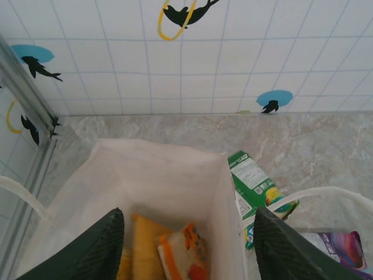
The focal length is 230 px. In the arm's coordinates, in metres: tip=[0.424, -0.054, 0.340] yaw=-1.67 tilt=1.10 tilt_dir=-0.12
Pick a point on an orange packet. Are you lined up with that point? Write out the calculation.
Orange packet: pixel (185, 256)
Spot straight below the gripper: (182, 275)
Gap right in the picture ≈ 0.004 m
Gap up in the picture ≈ 0.021 m
Picture right, in the arm's axes = (cos(yaw), sin(yaw)) = (cos(-1.67), sin(-1.67)) = (-0.099, -0.995)
Picture up, in the arm's axes = (-sin(yaw), cos(yaw)) = (0.995, -0.099)
Move = gap right × picture right + gap up × picture up = 0.004 × (-0.099, -0.995) + 0.021 × (0.995, -0.099) = (0.020, -0.006) m
Goal = tip + move = (0.424, -0.054) + (0.020, -0.006) = (0.444, -0.060) m
Distance to move = √(0.020² + (-0.006)²) = 0.021 m
Lined up (within 0.02 m)? 0.021 ≥ 0.02, so no
